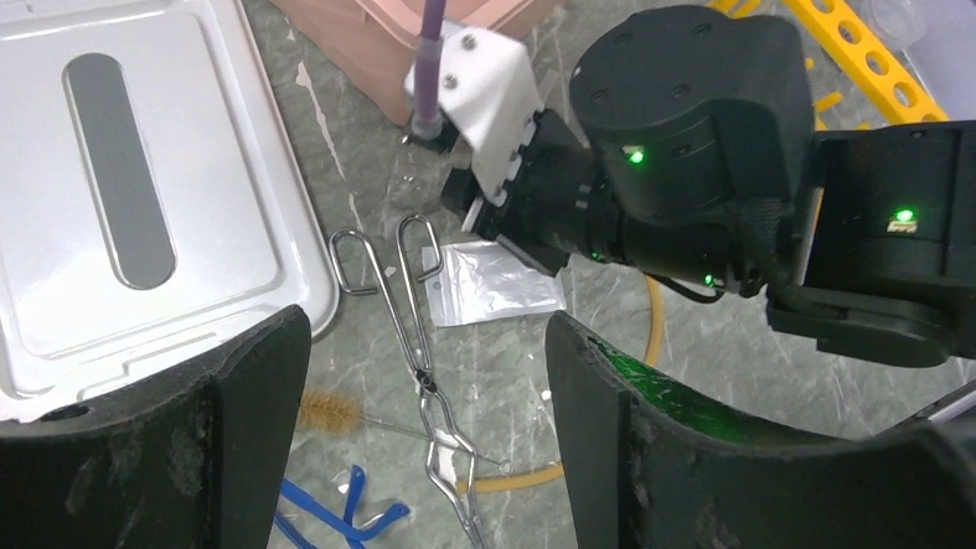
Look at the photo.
<question>If one sentence says the white lid at pixel 127,227 is not left of centre and another says the white lid at pixel 127,227 is not right of centre, which sentence is wrong, the first or the second?</question>
<answer>the first</answer>
<question>Poking the white packet at pixel 484,289 so it drifts toward the white lid at pixel 127,227: left or right side, as the camera sees it?</question>
<answer>right</answer>
